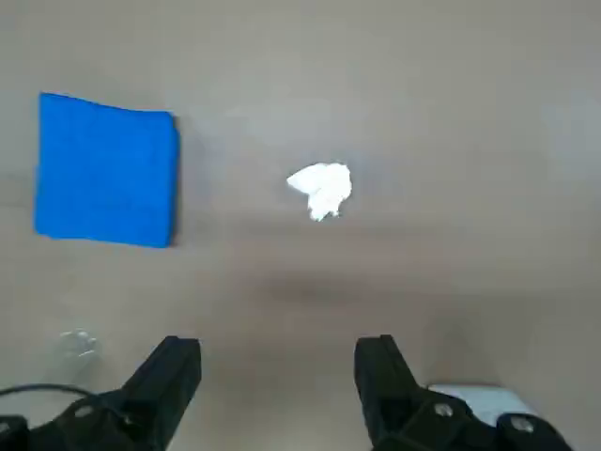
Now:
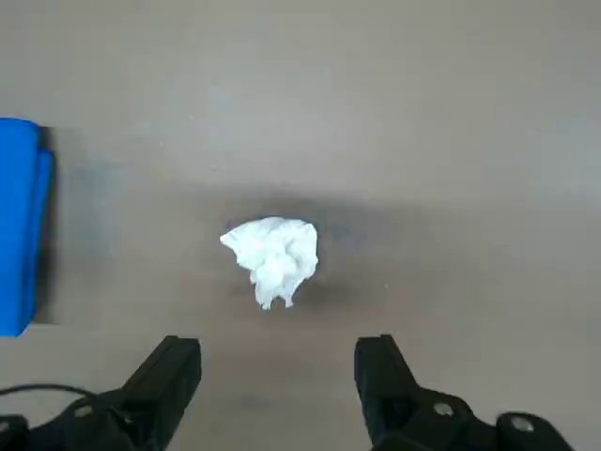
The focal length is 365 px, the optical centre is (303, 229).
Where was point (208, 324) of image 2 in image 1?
[282, 240]
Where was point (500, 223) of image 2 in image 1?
[471, 156]
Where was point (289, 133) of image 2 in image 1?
[328, 108]
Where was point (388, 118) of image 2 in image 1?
[391, 93]
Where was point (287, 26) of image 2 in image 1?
[322, 39]
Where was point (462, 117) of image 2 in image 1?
[440, 88]
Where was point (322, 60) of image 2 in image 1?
[346, 58]
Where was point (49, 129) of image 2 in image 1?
[175, 117]
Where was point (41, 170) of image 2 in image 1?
[174, 143]
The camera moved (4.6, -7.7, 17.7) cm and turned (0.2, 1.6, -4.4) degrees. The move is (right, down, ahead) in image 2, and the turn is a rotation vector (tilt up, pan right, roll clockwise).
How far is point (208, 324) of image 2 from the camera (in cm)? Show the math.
In image 1: (282, 240)
Lens distortion: small
Corrected for the turn = (282, 240) rotated by (-0.2, -1.6, 4.4) degrees = (271, 239)
Disparity in y = 239 - 324 = -85 px
Pixels from centre = 239 - 229 = 10 px
Depth = (focal length × move down - pixels from centre × move ahead) / disparity = (365 × (-7.7) - 10 × 17.7) / (-85) = (-2810.5 - 177) / (-85) = -2987.5 / (-85) = 35.1 cm
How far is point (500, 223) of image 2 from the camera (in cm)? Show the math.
In image 1: (471, 156)
Lens distortion: small
Corrected for the turn = (471, 156) rotated by (-0.2, -1.6, 4.4) degrees = (464, 171)
Disparity in y = 171 - 223 = -52 px
Pixels from centre = 171 - 229 = -58 px
Depth = (focal length × move down - pixels from centre × move ahead) / disparity = (365 × (-7.7) - (-58) × 17.7) / (-52) = (-2810.5 - (-1026.6)) / (-52) = -1783.9 / (-52) = 34.3 cm
